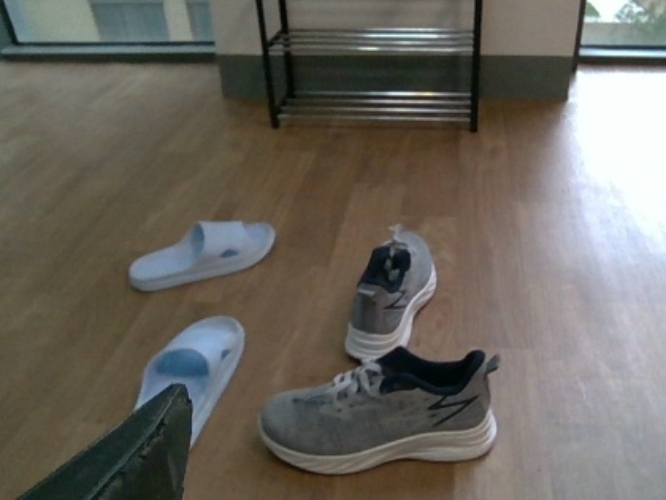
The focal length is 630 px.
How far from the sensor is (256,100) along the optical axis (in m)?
1.734

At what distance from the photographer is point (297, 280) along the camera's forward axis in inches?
39.57

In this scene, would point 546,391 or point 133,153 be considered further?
point 133,153

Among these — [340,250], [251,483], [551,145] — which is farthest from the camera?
[551,145]

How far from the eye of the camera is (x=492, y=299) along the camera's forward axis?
3.033ft

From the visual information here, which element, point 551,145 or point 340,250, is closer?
point 340,250

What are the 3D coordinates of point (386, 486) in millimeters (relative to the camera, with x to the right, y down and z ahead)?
(57, 251, 662)

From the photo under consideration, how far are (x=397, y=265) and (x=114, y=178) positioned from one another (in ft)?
2.501

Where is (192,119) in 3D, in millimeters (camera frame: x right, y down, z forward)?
(-348, -326, 1639)

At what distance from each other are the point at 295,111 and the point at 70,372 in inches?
38.45

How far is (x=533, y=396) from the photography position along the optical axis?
0.748 meters

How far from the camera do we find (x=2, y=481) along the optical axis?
0.714 metres

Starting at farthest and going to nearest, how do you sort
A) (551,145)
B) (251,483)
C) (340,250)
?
(551,145), (340,250), (251,483)

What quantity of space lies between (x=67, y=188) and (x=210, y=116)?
0.436m

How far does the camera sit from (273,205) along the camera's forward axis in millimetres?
1225

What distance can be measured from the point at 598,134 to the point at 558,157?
0.175 m

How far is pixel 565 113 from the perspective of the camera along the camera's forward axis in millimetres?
1541

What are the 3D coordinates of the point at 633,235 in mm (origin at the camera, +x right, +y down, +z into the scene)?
(521, -25, 1046)

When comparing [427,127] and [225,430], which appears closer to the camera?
[225,430]

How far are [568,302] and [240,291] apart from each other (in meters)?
0.496

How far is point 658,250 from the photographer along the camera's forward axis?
1.002 metres

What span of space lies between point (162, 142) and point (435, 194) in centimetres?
68.1

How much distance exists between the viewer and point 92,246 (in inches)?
44.57
